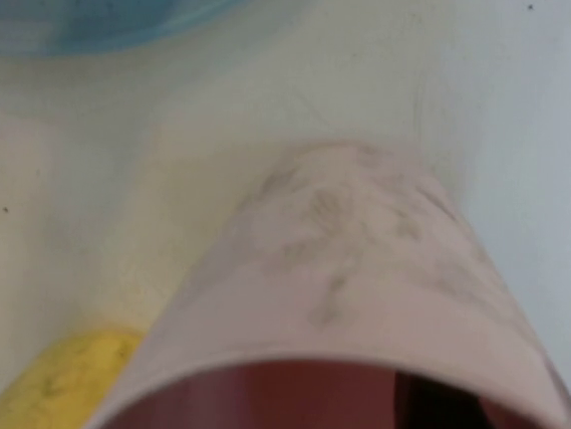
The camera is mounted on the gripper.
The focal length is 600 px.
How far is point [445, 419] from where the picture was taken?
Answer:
Roughly 78 mm.
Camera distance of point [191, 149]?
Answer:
180 mm.
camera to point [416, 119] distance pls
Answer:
That's 167 mm.
